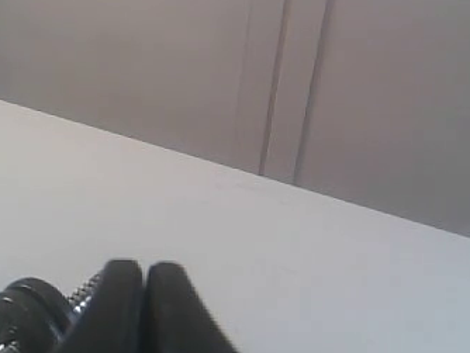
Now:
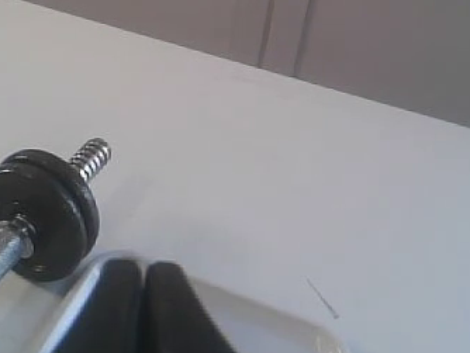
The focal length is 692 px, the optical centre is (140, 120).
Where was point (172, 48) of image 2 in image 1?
[176, 157]
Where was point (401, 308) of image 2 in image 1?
out of view
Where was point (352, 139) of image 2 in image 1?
[349, 250]
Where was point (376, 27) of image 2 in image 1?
[371, 131]
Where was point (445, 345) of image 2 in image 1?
out of view
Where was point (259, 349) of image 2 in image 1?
out of view
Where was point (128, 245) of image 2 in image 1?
out of view
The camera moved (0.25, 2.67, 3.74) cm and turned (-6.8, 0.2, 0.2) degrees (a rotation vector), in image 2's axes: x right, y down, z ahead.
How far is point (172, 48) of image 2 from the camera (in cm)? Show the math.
Same point in image 1: (176, 157)
Lens distortion: small
Without the rotation = (176, 157) rotated by (6.8, -0.2, -0.2) degrees = (174, 75)
Shift in y = 75 - 48 = 27 px
Pixels from centre = 75 - 120 = -45 px
Depth = (focal length × move down - pixels from centre × move ahead) / shift = (692 × 2.67 - (-45) × 3.74) / 27 = (1847.64 - (-168.3)) / 27 = 2015.94 / 27 = 74.7 cm
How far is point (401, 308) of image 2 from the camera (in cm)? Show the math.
Same point in image 1: out of view, so can't triangulate
Estimated depth ≈ 49.2 cm
